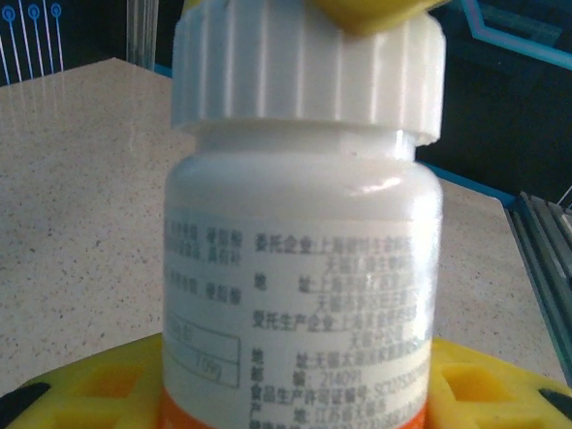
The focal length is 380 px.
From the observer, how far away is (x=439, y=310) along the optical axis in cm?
36.0

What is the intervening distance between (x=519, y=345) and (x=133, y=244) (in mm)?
363

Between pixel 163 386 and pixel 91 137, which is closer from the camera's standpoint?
pixel 163 386

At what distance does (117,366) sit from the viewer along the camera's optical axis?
69 mm

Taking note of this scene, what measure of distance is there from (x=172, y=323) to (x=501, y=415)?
0.05 metres

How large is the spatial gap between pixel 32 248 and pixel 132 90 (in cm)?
35.7

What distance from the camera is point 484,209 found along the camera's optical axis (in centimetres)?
55.7

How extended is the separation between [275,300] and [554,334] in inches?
18.35

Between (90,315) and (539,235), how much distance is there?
0.57 m

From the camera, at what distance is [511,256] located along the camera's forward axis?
47.2 centimetres

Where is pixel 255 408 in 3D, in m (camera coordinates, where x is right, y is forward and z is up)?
(-0.004, 0.052, -0.027)

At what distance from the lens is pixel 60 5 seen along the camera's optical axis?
52.5cm

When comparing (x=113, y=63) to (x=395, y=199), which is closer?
(x=395, y=199)

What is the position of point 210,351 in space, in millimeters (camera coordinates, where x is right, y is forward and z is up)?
(-11, 54, -19)

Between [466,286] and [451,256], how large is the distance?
4.7cm

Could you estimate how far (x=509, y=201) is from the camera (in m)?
0.64

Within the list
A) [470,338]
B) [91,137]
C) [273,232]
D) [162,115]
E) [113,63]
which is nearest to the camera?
[273,232]

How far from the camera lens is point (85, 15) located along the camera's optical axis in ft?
1.88

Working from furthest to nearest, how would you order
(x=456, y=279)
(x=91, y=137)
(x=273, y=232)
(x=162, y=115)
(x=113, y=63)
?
1. (x=113, y=63)
2. (x=162, y=115)
3. (x=91, y=137)
4. (x=456, y=279)
5. (x=273, y=232)

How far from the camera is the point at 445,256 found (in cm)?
43.5

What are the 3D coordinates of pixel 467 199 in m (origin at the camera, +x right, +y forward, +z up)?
(0.274, 0.567, 0.022)

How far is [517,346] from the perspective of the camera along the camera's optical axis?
1.138ft

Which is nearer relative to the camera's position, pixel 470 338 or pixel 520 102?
pixel 470 338
